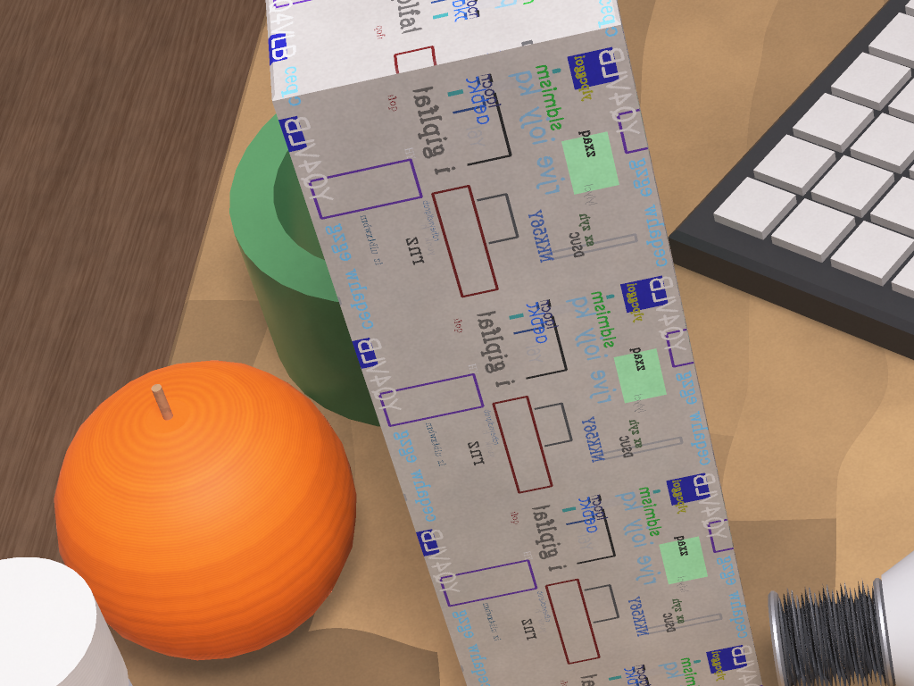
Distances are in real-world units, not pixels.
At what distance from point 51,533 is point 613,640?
134.1 cm

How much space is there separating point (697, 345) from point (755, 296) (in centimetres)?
2.1

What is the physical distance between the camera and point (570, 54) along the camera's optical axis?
537 millimetres

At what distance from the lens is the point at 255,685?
0.71 m

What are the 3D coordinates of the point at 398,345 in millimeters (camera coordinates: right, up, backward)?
(-12, 0, -587)

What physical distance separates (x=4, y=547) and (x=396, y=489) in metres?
1.25

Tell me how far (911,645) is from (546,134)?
0.522 feet

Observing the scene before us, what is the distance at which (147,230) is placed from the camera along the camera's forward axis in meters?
2.16

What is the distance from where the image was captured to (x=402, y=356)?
23.19 inches

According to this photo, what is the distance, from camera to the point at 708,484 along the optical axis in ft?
2.05

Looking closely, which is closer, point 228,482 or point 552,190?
point 552,190

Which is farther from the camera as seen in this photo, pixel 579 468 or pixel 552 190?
pixel 579 468

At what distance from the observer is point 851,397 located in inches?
29.10

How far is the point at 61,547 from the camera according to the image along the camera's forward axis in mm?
701

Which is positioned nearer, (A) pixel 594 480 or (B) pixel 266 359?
(A) pixel 594 480

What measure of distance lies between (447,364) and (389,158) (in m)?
0.06

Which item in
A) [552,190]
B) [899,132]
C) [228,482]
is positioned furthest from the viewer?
[899,132]

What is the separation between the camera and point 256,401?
2.268 feet

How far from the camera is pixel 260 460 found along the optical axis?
0.68 m

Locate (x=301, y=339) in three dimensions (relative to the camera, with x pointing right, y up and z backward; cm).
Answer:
(-4.1, 0.1, -75.7)

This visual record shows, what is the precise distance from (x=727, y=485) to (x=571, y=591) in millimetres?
94

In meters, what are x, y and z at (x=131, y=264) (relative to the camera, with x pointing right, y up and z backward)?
(-0.244, 0.058, -2.138)

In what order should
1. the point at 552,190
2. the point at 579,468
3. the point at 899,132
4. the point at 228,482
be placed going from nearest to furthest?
the point at 552,190 → the point at 579,468 → the point at 228,482 → the point at 899,132
